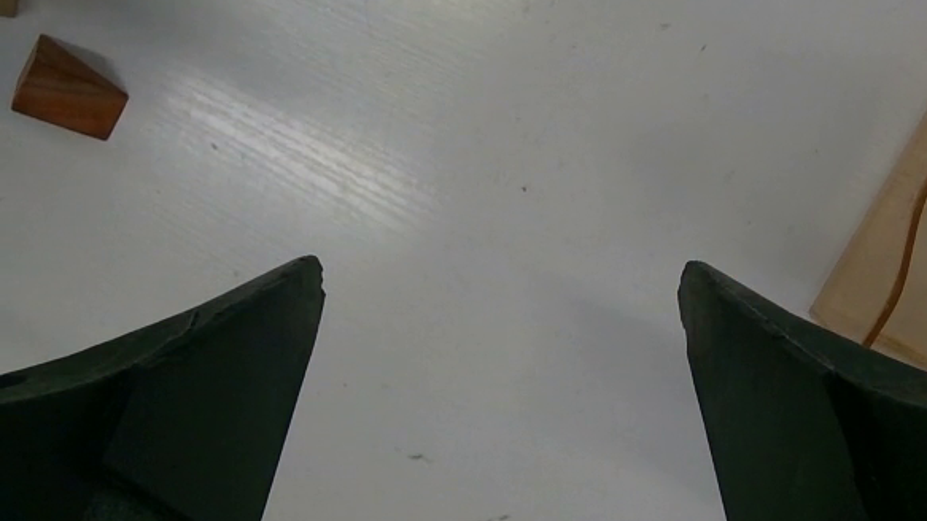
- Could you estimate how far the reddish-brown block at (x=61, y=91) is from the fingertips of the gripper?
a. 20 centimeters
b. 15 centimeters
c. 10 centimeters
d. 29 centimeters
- d. 29 centimeters
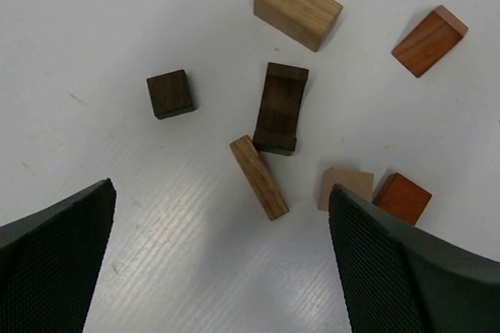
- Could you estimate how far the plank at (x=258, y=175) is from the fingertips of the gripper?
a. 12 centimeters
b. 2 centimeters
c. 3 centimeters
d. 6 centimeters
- a. 12 centimeters
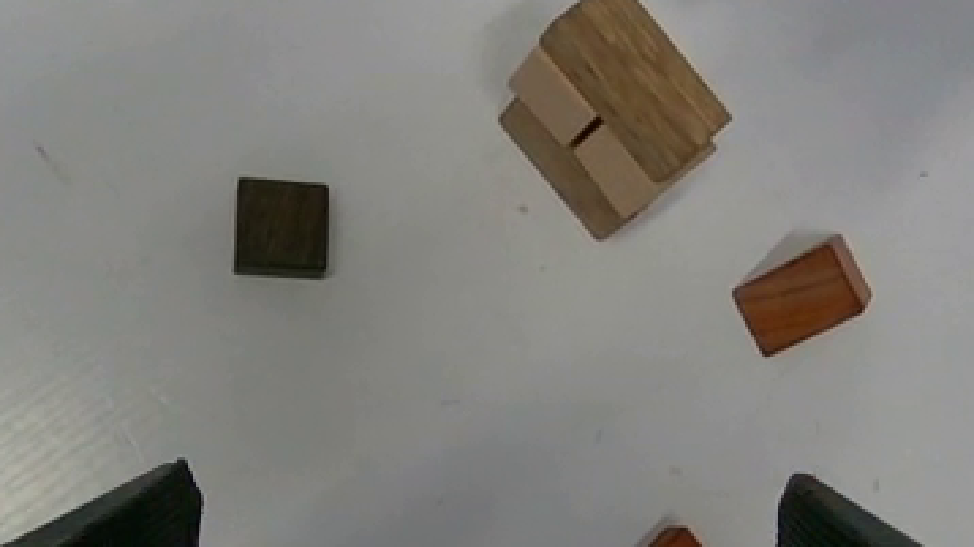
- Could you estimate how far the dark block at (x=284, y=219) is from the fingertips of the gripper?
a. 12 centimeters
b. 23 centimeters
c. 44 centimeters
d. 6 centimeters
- b. 23 centimeters
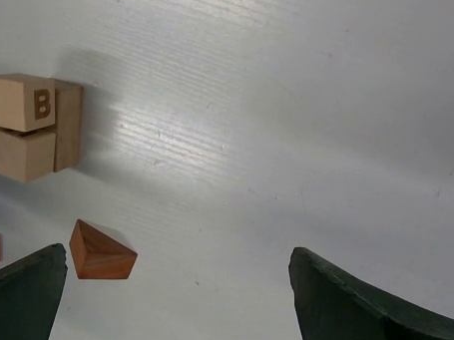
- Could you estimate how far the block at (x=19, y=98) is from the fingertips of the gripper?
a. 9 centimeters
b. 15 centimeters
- b. 15 centimeters
